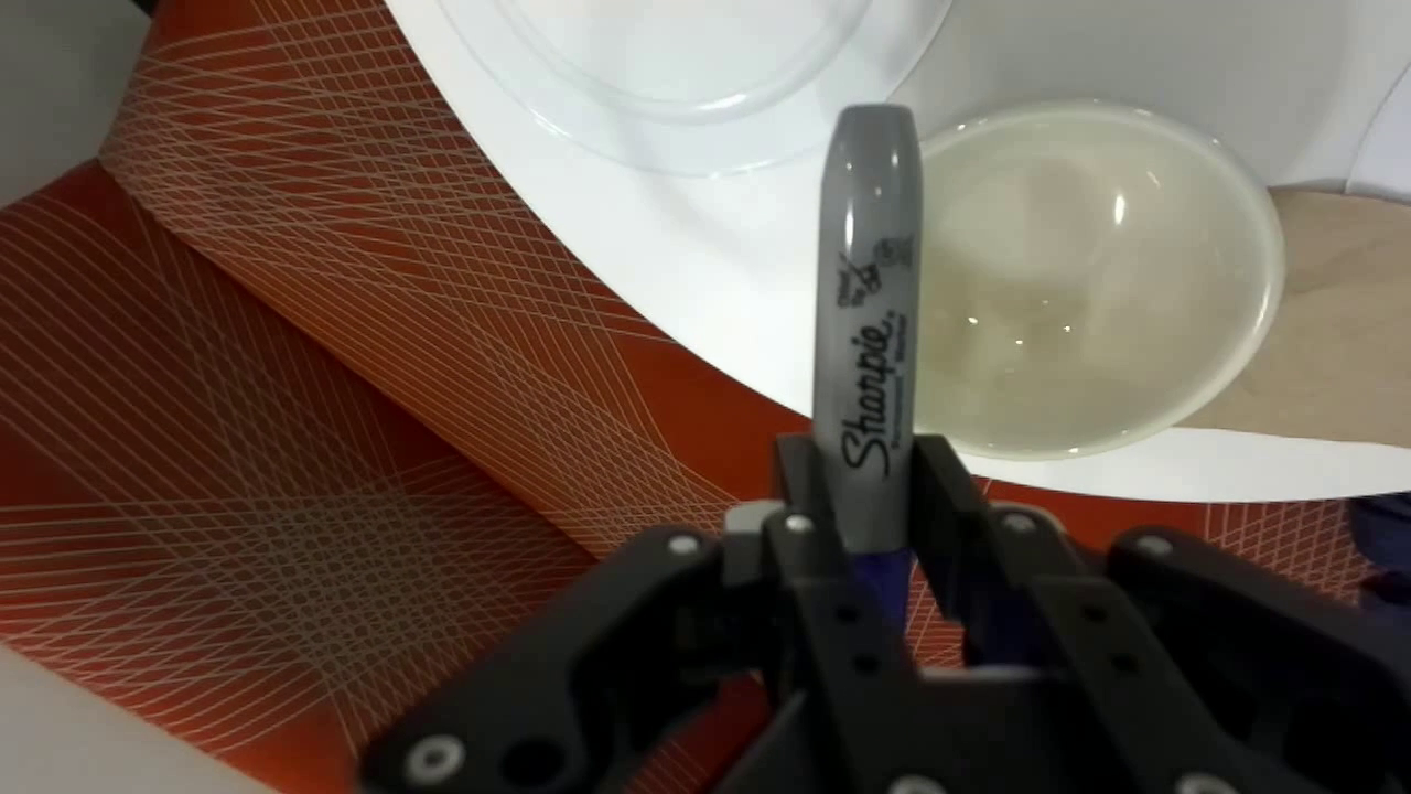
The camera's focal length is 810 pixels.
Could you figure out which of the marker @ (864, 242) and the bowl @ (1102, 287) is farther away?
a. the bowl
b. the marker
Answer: a
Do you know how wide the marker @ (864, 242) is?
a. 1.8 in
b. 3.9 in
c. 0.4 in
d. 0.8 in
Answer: d
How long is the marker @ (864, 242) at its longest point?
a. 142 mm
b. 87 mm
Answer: b
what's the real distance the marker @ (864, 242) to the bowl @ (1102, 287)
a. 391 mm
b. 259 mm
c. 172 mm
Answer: c
